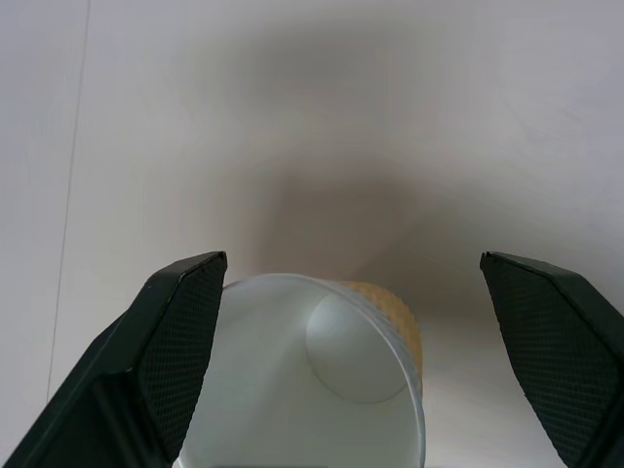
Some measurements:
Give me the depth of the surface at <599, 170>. Somewhere near 15.1cm.
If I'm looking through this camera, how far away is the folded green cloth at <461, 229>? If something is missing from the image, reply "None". None
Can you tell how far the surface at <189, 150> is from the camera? About 23.0cm.
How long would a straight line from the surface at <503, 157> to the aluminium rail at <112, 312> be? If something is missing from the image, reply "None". None
